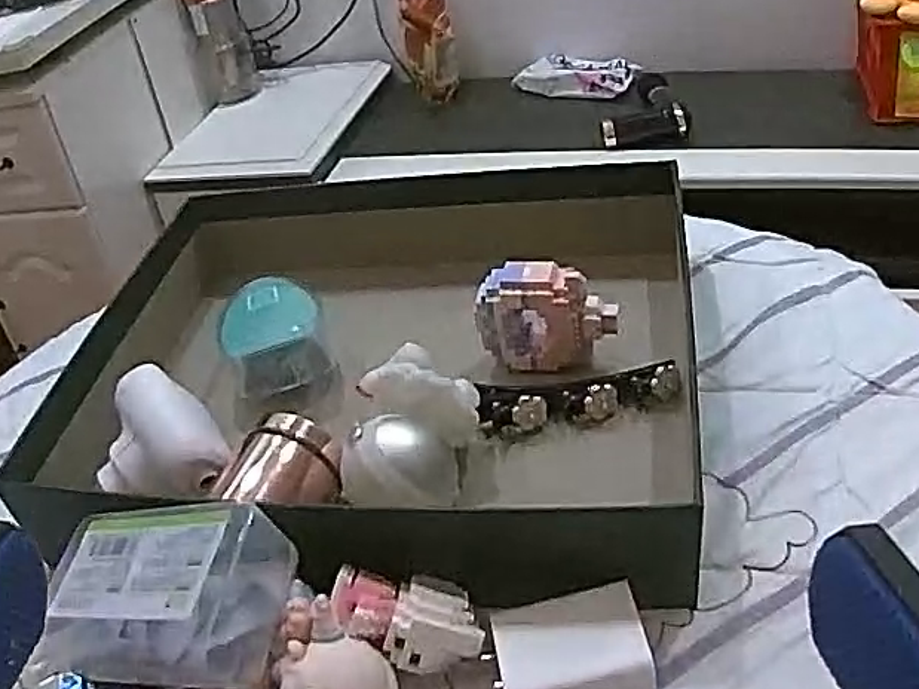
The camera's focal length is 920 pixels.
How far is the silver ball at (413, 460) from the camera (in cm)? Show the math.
Real size ≈ 4.4 cm
Edges: (342, 460), (458, 460)
Size in pixels = 458 - 342 = 116 px
Depth = focal length · real size / size in pixels = 920 · 4.4 / 116 = 34.9 cm
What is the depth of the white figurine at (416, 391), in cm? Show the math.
Real size ≈ 4.7 cm
Edges: (381, 365), (475, 435)
Size in pixels = √((475 - 381)² + (435 - 365)²) = 117 px
Depth = focal length · real size / size in pixels = 920 · 4.7 / 117 = 37.0 cm
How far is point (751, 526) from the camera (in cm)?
32.4
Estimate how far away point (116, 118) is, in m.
1.332
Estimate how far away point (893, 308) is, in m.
0.407
